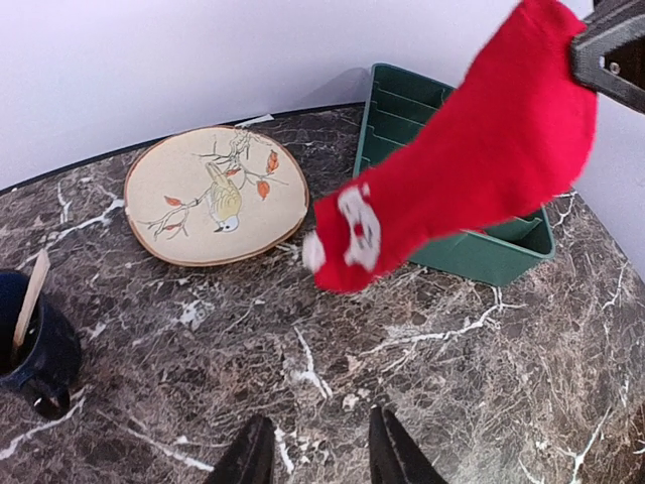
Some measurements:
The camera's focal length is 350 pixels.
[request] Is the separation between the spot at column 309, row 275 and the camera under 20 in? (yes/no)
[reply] Yes.
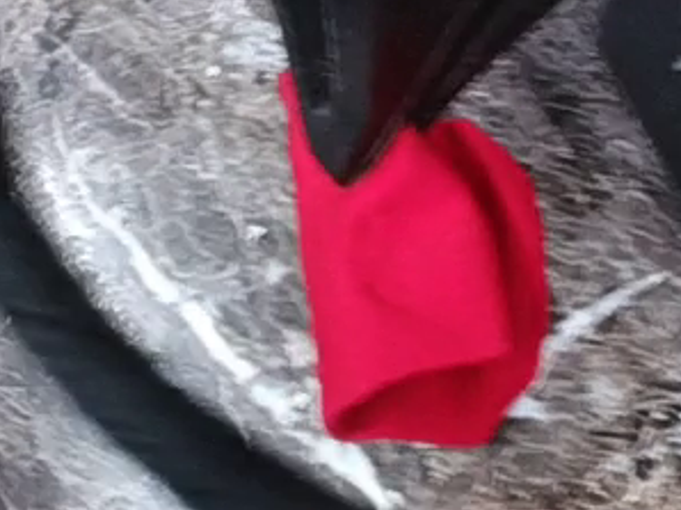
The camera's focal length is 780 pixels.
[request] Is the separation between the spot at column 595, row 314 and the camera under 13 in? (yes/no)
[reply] Yes.
